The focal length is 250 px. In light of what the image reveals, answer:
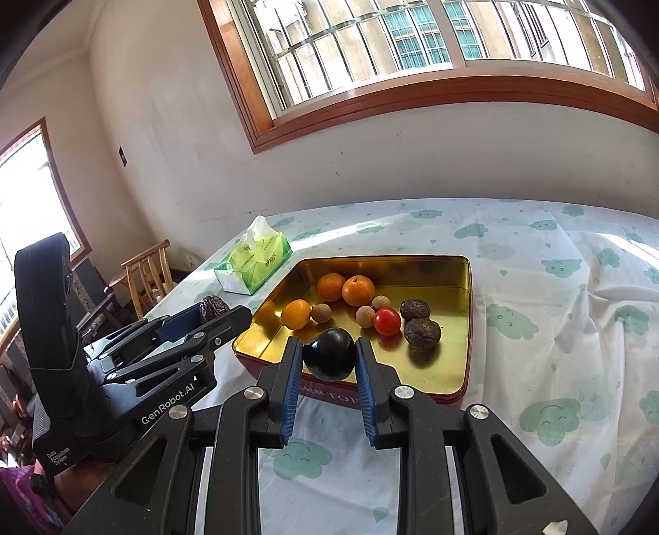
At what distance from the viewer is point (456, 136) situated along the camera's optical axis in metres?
0.496

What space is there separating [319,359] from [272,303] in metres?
0.222

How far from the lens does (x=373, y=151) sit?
25.55 inches

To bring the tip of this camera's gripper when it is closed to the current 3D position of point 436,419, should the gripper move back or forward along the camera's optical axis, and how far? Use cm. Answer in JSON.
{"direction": "back", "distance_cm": 6.6}

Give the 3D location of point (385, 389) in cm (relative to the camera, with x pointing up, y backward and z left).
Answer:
(-3.8, -8.2, -2.0)

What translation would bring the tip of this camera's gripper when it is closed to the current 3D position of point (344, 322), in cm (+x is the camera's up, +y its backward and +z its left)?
(-1.6, -18.1, -1.9)

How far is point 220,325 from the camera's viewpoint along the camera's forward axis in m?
0.155

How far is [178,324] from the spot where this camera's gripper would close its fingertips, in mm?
122

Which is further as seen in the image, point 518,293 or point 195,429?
point 518,293

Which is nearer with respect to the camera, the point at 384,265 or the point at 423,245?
the point at 384,265

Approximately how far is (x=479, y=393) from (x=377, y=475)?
0.112m

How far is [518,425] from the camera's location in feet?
0.447

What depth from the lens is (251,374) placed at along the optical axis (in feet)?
0.924

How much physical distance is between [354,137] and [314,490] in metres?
0.768

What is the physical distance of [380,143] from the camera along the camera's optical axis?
24.45 inches

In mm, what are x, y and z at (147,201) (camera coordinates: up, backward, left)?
(723, -1800, 1659)

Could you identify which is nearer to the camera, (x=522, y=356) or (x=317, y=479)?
(x=317, y=479)

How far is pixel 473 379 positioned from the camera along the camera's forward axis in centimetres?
19.3

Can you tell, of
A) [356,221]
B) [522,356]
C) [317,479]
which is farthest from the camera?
[356,221]

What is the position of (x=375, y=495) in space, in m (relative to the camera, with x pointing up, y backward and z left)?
(-0.164, -0.139, -0.035)

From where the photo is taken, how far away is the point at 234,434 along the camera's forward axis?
5.8 cm

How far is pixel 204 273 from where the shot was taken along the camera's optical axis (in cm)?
59.4

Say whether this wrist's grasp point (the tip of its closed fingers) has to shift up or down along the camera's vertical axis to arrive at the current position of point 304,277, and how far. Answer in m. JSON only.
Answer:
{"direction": "up", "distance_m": 0.040}

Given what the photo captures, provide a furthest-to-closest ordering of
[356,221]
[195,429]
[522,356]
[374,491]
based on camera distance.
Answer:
[356,221] → [522,356] → [374,491] → [195,429]

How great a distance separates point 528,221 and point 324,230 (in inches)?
17.09

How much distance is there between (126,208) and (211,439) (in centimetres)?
300.9

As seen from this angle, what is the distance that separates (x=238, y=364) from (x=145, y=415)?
0.764 ft
